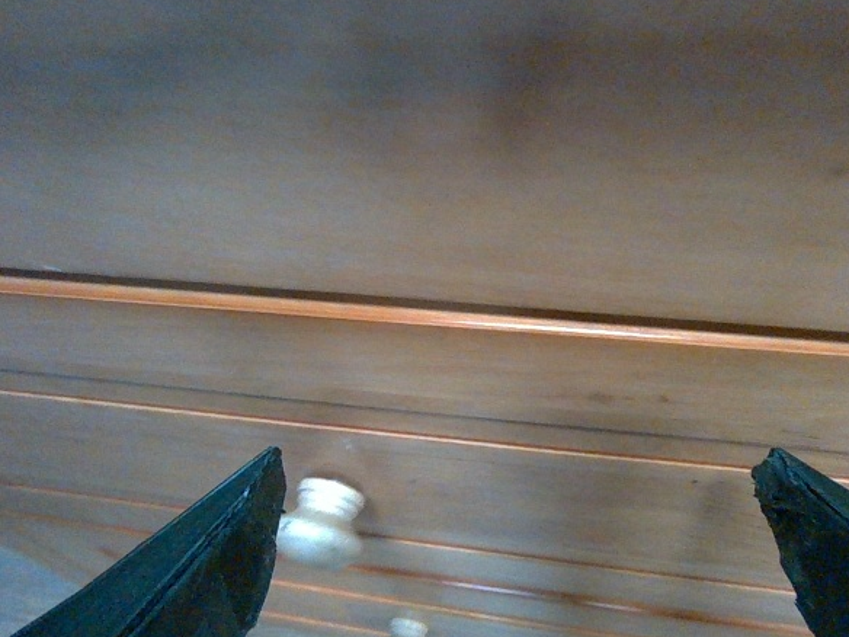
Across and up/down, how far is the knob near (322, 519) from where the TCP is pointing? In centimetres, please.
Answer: 4.1 centimetres left / 3.4 centimetres down
